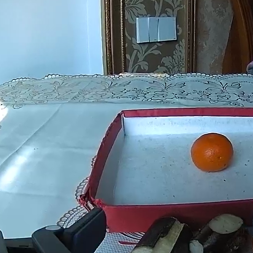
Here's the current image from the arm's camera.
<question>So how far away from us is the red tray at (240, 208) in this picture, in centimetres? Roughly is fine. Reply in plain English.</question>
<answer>Relative to the camera, the red tray at (240, 208) sits at a depth of 19 cm.</answer>
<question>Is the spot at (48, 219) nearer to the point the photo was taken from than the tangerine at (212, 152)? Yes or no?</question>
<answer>yes</answer>
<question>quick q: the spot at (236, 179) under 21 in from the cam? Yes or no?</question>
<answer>yes</answer>
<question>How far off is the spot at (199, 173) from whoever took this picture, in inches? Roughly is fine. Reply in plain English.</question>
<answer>The camera is separated from the spot at (199, 173) by 11 in.</answer>
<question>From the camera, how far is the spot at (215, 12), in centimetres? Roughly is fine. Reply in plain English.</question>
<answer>The distance from the camera to the spot at (215, 12) is 119 cm.</answer>
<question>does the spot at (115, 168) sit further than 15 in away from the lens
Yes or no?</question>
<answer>no</answer>
